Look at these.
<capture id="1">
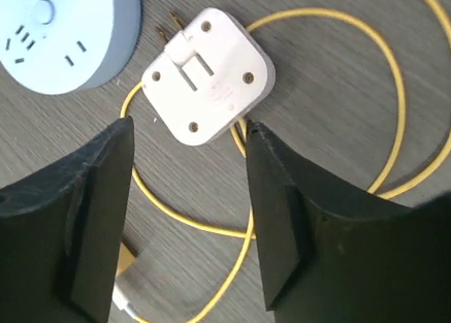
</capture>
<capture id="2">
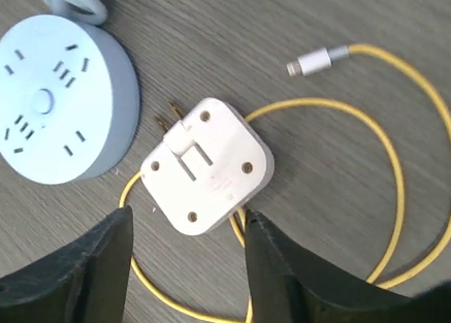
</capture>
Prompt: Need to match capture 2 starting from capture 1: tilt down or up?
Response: up

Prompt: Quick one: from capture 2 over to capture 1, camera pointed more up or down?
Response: down

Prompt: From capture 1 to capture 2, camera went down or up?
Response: up

